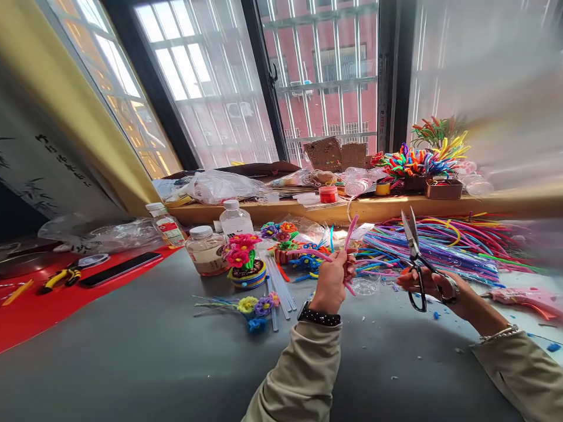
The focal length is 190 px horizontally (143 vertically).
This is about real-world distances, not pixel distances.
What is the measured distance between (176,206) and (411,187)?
934 millimetres

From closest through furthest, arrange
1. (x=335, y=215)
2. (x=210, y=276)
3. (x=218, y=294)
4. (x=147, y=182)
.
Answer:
(x=218, y=294) → (x=210, y=276) → (x=335, y=215) → (x=147, y=182)

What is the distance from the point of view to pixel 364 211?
0.575 metres

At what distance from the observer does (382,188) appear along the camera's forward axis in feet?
1.964

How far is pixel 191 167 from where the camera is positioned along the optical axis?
156.3 cm

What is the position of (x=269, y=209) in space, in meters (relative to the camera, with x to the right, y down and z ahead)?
(-0.035, -0.010, 0.694)

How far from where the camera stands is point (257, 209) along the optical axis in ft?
2.306

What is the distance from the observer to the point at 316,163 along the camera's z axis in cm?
115.9

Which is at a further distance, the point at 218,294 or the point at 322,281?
the point at 218,294

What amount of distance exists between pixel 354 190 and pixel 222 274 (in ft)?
1.586

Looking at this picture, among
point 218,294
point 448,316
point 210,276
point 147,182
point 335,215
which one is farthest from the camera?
point 147,182

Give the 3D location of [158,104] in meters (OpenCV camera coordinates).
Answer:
(-0.698, -0.844, 1.323)

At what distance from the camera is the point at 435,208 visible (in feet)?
1.604

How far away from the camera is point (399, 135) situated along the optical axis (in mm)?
902

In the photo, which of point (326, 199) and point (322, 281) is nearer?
point (322, 281)

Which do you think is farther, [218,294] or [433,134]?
[433,134]

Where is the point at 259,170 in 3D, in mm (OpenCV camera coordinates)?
(-107, -299, 1082)

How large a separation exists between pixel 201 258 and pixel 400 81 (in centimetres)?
128.1

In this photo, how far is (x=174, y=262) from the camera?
1.914ft

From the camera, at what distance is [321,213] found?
0.665 meters

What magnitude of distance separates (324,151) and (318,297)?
3.616 feet

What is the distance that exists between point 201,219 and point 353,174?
27.16 inches

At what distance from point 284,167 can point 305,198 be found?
1.547 feet
